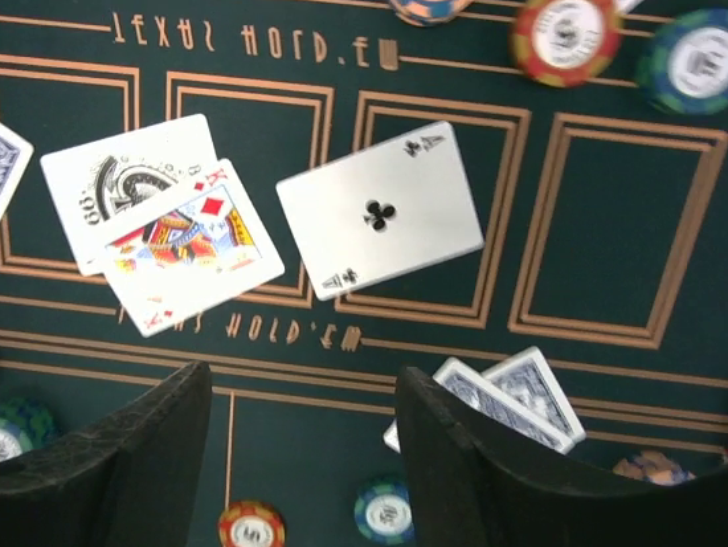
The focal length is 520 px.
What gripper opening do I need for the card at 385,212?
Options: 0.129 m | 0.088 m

0.088 m

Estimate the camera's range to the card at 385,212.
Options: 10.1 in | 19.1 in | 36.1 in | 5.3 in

10.1 in

